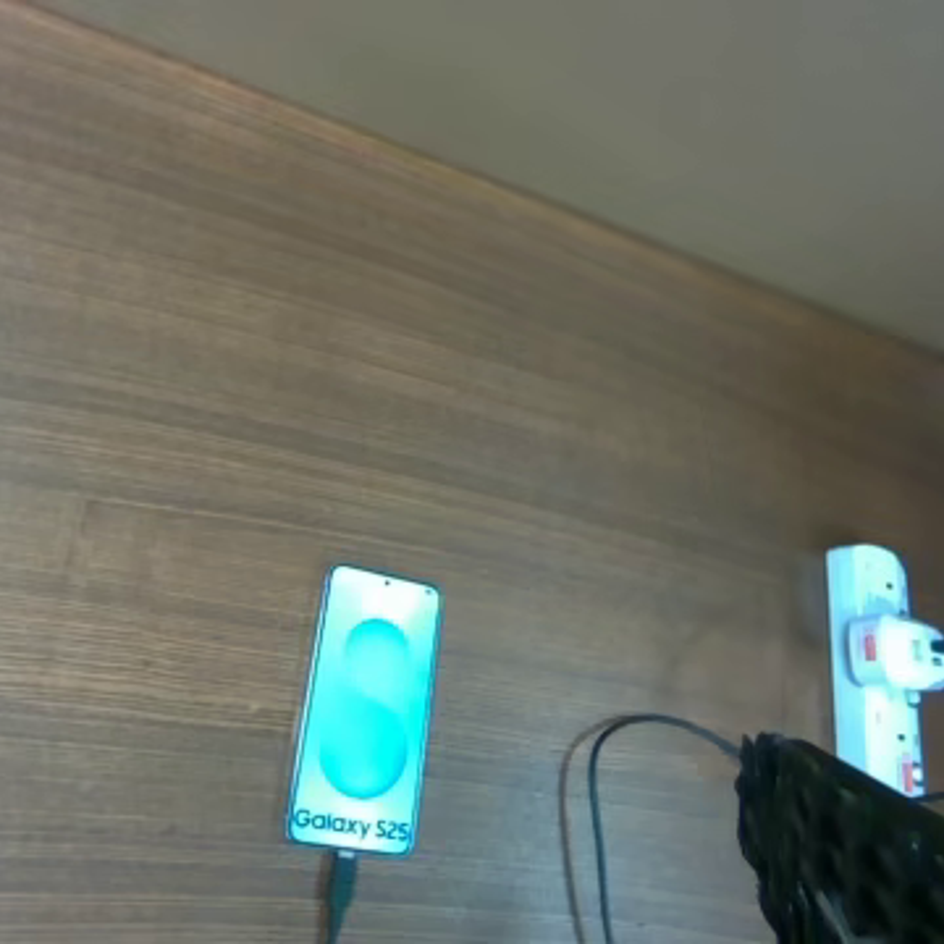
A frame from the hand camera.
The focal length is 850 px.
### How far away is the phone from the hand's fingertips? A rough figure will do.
about 374 mm

